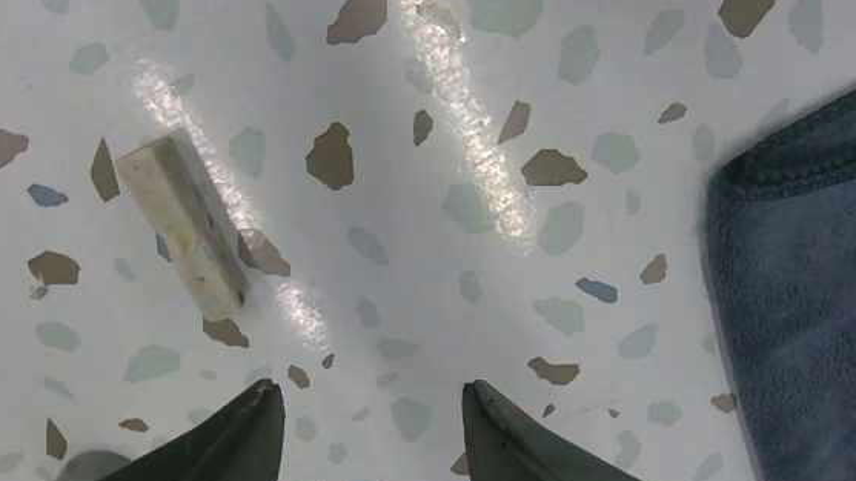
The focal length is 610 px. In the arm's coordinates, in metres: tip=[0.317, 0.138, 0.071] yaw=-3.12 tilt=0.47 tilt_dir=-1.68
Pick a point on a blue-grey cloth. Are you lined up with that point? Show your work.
Blue-grey cloth: pixel (783, 200)
Going straight down, the gripper lands at: (360, 297)
Error right in the picture ~ 0.127 m
Error up in the picture ~ 0.036 m
Picture right, in the arm's axes = (cos(yaw), sin(yaw)) = (cos(-3.12), sin(-3.12)) = (-1.000, -0.022)
Picture up, in the arm's axes = (-sin(yaw), cos(yaw)) = (0.022, -1.000)
Move = error right * picture right + error up * picture up = 0.127 * (-1.000, -0.022) + 0.036 * (0.022, -1.000) = (-0.126, -0.039) m
Target = tip + move = (0.317, 0.138) + (-0.126, -0.039) = (0.191, 0.099) m
Distance to move = sqrt((-0.126)**2 + (-0.039)**2) = 0.132 m
Lined up (within 0.02 m)? 0.132 >= 0.02, so no
